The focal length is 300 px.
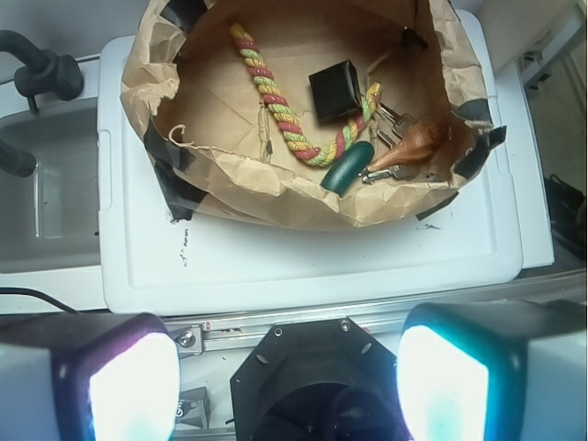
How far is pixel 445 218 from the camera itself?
29.2cm

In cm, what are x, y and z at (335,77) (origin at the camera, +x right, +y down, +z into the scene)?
(5.3, -13.7, 27.8)

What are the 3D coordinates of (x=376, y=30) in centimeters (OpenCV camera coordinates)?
(9.8, -19.7, 29.5)

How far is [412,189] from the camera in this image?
20.3cm

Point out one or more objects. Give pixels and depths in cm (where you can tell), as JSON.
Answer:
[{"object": "white lid", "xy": [303, 266], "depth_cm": 28.8}, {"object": "rope", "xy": [277, 105]}, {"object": "bin wall", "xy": [277, 197]}, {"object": "teal case", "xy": [348, 167], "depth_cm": 27.9}, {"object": "black box", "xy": [335, 90], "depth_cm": 27.8}]

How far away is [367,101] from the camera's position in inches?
11.35

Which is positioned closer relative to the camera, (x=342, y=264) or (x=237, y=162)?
(x=237, y=162)

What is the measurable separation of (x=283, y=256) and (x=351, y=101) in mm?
156

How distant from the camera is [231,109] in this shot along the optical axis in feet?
0.968

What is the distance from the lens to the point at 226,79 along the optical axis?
0.297 meters

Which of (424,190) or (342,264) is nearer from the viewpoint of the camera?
(424,190)

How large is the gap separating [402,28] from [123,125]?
0.969 feet

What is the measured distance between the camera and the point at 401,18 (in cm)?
27.4

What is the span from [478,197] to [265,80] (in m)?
0.239

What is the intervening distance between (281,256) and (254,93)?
162mm

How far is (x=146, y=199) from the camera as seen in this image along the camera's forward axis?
29.3 centimetres

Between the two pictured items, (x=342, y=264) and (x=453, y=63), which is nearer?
(x=453, y=63)

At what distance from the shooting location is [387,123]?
0.292 meters
